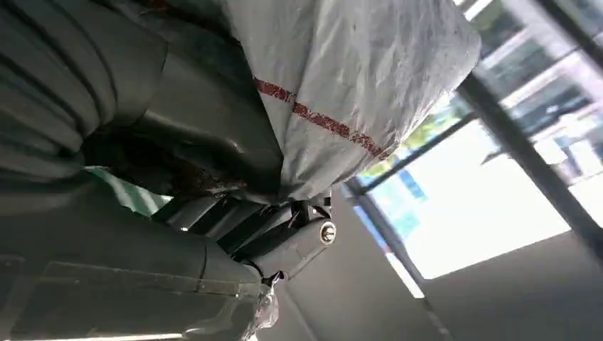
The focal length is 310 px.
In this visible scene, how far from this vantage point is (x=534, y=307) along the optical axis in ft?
5.352

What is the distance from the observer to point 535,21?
1.603m

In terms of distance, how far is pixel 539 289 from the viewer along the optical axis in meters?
1.618

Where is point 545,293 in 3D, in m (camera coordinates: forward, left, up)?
(1.607, -1.276, -0.641)

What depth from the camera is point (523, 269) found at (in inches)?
64.93

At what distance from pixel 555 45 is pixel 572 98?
0.944 feet

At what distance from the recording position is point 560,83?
5.207 ft

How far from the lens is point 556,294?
1.584 metres

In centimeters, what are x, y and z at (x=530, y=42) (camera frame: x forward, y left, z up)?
(162.7, -121.1, 69.6)

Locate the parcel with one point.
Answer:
(356, 79)

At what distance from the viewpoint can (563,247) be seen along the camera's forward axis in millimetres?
1572

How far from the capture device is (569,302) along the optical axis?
1559 mm

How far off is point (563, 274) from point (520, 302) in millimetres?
261
